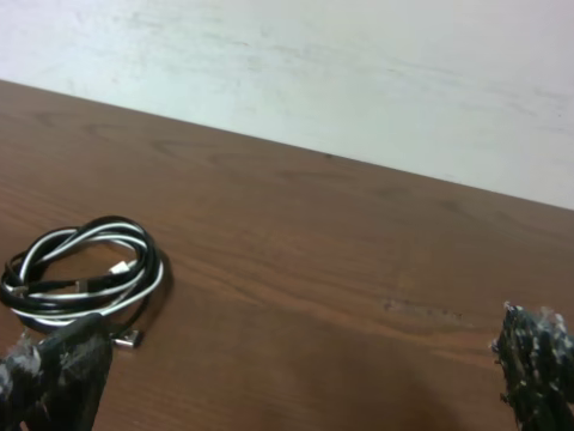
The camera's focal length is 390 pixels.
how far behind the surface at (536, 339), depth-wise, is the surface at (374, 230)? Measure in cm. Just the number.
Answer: 37.1
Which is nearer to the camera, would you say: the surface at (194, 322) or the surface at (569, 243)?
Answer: surface at (194, 322)
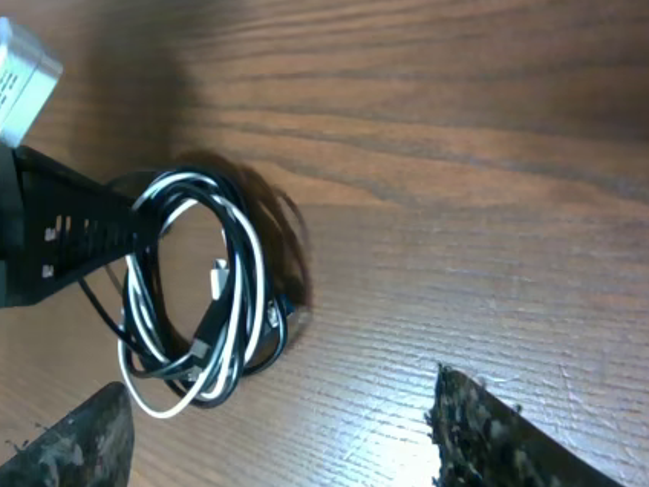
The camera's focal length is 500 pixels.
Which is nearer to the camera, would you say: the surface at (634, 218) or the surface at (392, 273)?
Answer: surface at (634, 218)
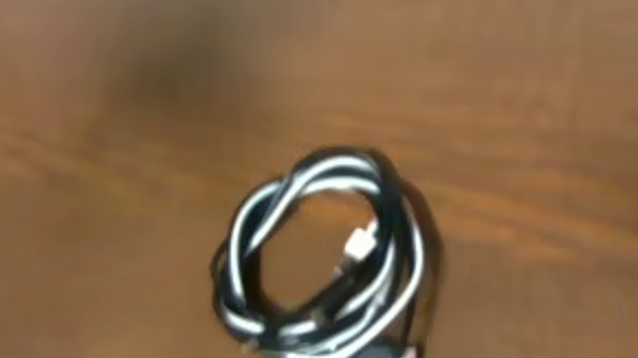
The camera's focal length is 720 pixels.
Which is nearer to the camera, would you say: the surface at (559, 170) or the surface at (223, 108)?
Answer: surface at (559, 170)
